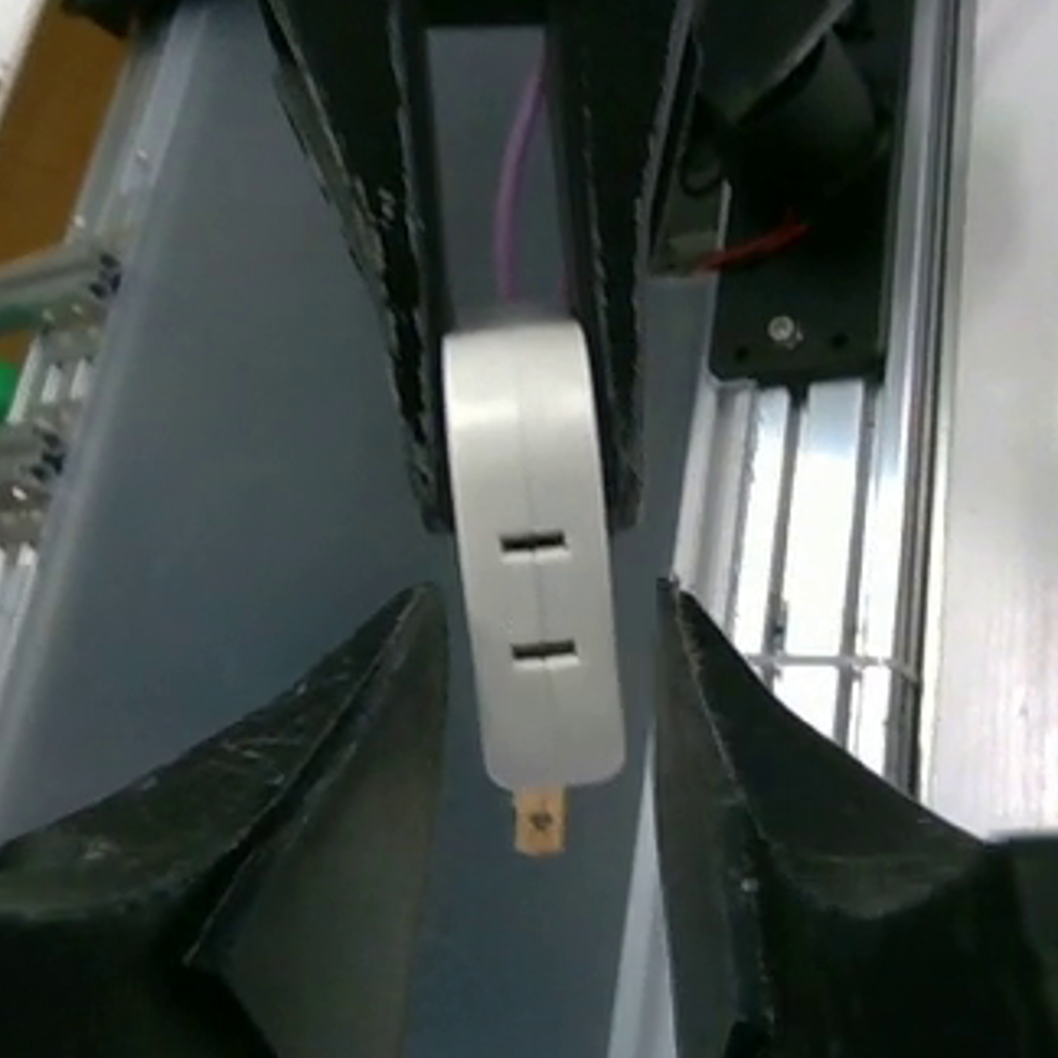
the white plug @ 517,380 maximum length (mm) ... 54
the white plug @ 517,380 grip opening (mm) ... 16
depth reading for the white plug @ 517,380 (mm) ... 144
